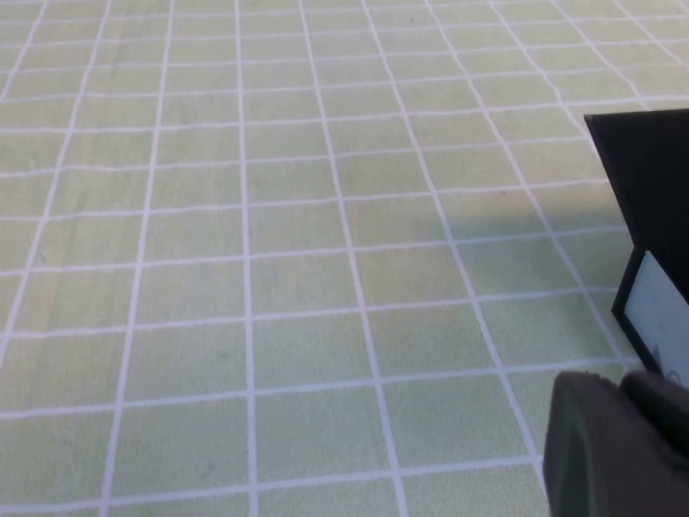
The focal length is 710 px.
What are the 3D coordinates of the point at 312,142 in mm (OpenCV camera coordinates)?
(-19, -69, 423)

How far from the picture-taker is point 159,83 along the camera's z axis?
48.0 centimetres

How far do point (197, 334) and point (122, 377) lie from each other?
36 mm

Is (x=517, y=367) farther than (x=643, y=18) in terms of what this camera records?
No

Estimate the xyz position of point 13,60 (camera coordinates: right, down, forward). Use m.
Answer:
(-0.232, -0.139, 0.505)

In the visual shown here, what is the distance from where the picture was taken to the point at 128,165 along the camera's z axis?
15.95 inches

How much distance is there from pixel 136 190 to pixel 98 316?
9.6 centimetres

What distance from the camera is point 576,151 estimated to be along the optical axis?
0.41 m

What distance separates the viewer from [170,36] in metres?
0.54

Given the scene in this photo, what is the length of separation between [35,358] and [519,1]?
0.47 metres

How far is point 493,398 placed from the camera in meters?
0.28

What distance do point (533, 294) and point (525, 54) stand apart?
24.9cm

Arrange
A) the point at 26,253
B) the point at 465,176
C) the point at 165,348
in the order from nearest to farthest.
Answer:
the point at 165,348
the point at 26,253
the point at 465,176

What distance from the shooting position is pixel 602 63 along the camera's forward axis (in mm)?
498

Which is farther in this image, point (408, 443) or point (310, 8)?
point (310, 8)

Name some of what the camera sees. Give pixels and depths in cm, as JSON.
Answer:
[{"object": "case", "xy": [658, 183], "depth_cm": 27.8}]

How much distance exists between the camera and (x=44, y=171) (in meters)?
0.40

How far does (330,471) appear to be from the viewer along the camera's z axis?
25.6 cm
